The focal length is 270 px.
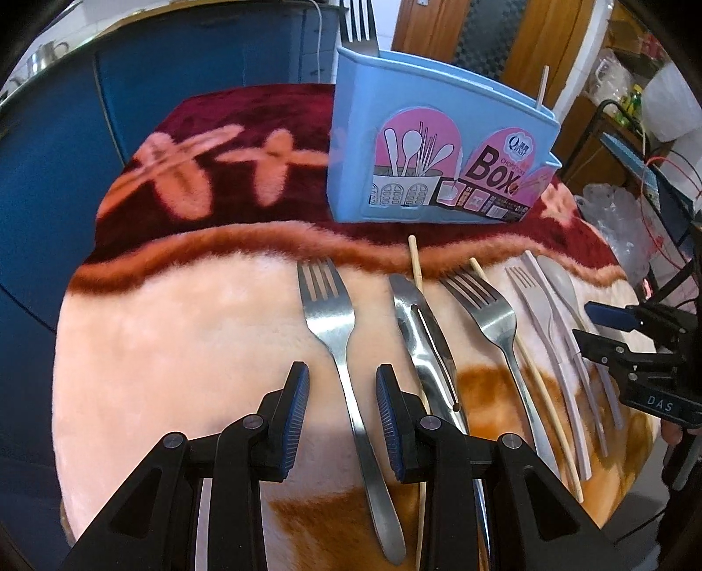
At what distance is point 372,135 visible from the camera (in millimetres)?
121

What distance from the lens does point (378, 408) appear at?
117 millimetres

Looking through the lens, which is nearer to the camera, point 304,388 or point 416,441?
point 416,441

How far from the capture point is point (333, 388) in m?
0.119

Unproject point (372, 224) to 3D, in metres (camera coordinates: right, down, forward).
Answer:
(0.018, -0.050, 0.172)

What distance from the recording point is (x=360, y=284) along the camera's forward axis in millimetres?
147

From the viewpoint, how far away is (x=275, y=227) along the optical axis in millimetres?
158

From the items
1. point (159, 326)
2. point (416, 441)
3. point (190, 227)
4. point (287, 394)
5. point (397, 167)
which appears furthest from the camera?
point (190, 227)

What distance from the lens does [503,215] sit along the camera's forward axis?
193mm

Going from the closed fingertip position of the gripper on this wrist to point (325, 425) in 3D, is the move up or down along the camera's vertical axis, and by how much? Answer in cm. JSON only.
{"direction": "down", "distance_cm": 2.0}

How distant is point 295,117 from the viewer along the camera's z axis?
9.55 inches

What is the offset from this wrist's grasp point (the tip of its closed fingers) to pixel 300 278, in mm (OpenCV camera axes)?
(-23, -47, 12)

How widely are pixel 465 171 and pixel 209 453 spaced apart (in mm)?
190

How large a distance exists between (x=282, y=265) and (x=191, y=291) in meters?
0.053

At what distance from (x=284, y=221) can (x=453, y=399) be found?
146 millimetres

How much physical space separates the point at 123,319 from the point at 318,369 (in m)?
0.117

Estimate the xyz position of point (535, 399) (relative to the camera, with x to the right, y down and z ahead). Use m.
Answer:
(0.112, 0.058, 0.123)

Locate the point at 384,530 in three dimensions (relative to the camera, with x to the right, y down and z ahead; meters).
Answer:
(0.018, 0.102, 0.088)

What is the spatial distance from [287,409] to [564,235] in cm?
29.7

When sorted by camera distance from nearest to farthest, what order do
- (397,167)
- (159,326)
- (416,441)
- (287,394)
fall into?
1. (416,441)
2. (287,394)
3. (159,326)
4. (397,167)

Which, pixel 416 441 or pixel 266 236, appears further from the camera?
pixel 266 236

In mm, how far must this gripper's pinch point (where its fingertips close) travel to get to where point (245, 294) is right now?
64

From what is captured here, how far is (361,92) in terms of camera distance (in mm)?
102

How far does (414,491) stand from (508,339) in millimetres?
91

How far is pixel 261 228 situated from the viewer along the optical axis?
0.514 feet

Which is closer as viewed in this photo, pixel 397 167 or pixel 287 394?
pixel 287 394

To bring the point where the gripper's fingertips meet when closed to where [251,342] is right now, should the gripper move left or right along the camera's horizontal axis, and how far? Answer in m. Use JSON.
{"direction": "left", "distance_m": 0.044}
